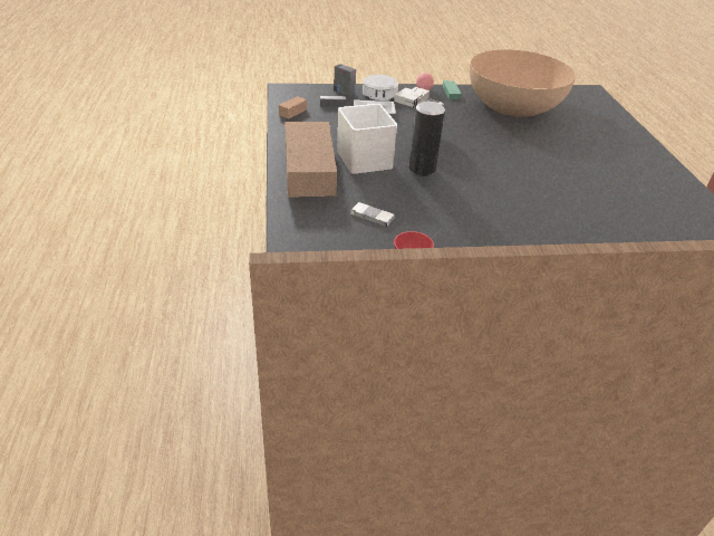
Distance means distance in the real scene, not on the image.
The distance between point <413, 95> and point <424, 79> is 0.068 m.
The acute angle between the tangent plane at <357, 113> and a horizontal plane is 90°.
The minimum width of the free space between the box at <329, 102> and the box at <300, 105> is 0.036 m.
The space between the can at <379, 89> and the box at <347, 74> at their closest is 0.017 m.
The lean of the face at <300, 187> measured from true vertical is 0°.
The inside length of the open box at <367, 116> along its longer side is 0.093 m.
